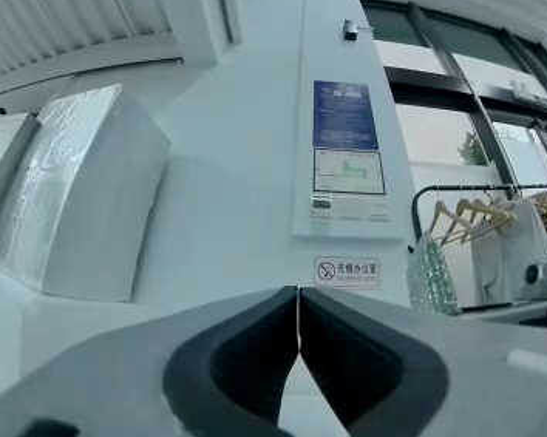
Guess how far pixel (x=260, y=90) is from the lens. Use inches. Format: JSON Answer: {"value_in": 44.6}
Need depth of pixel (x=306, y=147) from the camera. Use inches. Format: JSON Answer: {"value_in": 37.7}
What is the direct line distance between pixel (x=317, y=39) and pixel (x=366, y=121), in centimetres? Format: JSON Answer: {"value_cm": 79.8}
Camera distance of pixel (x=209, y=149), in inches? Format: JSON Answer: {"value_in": 40.5}
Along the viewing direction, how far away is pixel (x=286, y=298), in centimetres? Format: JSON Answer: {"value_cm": 10.3}
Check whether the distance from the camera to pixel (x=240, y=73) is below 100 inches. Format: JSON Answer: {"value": true}
